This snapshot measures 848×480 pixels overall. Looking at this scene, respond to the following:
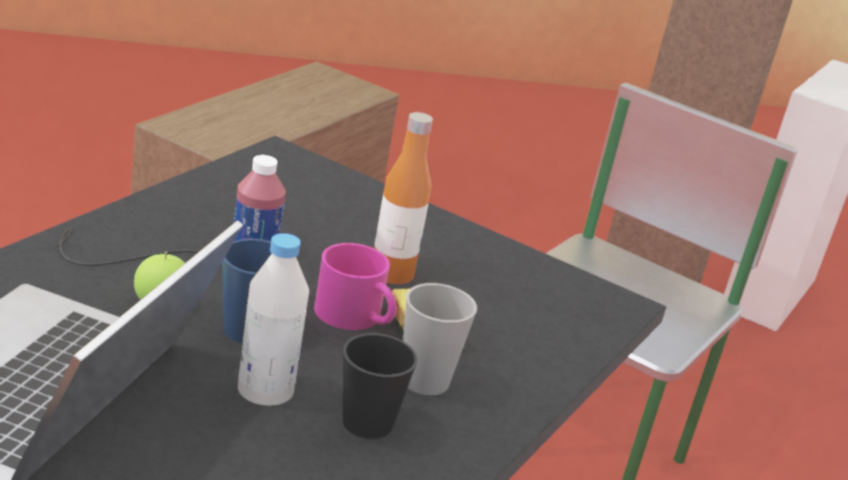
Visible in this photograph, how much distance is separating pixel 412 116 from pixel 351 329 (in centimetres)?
28.1

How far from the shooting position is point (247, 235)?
1.585m

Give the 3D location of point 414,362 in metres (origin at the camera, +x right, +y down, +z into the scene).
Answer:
(-0.010, 0.132, 1.298)

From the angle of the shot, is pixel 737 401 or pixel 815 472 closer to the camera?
pixel 815 472

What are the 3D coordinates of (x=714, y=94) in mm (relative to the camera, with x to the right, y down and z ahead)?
(807, -404, 3354)

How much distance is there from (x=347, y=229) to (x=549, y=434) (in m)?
0.474

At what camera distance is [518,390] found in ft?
4.758

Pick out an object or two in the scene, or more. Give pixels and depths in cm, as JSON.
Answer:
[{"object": "laptop", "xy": [95, 370], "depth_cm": 112.2}]

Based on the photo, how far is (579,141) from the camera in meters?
4.661

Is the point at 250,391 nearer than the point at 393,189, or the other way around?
the point at 250,391

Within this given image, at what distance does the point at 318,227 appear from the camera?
5.653ft

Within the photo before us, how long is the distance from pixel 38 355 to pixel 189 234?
359 mm

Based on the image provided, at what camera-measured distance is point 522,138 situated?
4588 mm

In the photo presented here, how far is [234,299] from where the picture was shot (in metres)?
1.405

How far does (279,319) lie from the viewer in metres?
1.287

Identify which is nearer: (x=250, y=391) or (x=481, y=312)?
(x=250, y=391)

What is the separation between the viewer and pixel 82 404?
45.96 inches

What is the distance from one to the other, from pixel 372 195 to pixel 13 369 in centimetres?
68.6
